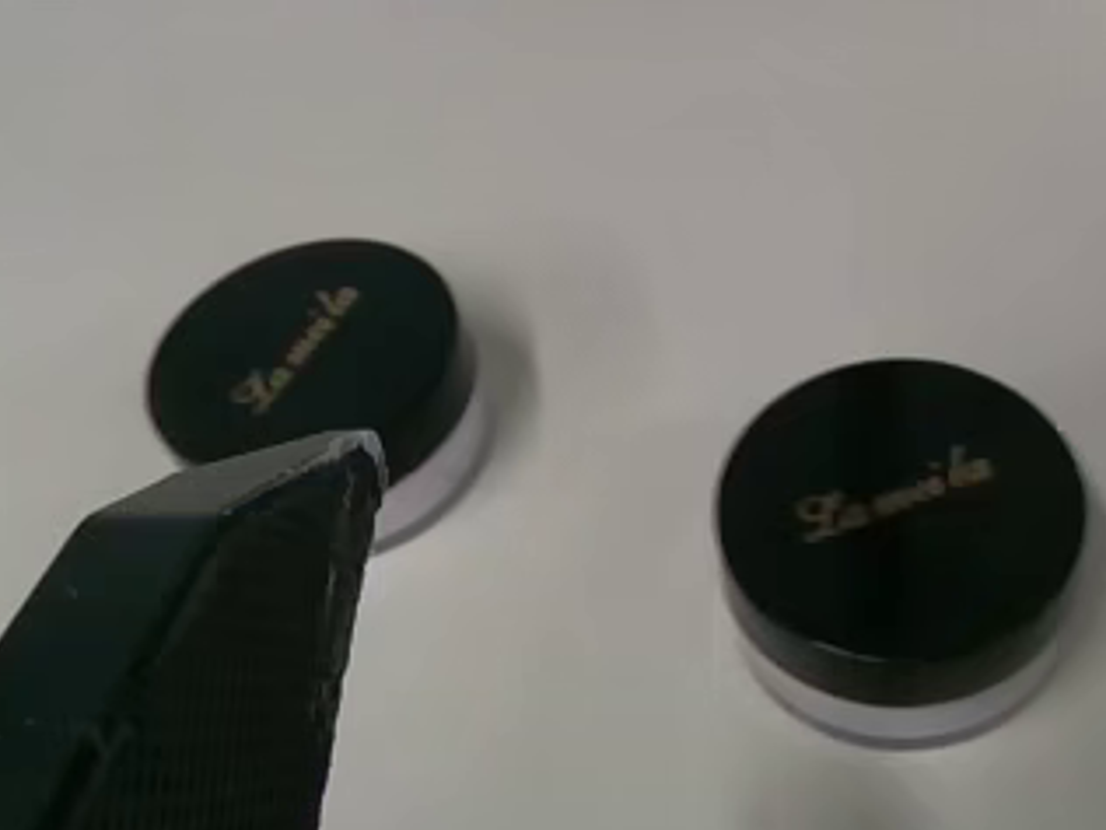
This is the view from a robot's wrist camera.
- the black round compact seen at <904, 506> width across: 2.0 in
- the black round compact seen at <904, 506> depth estimate: 7.9 in
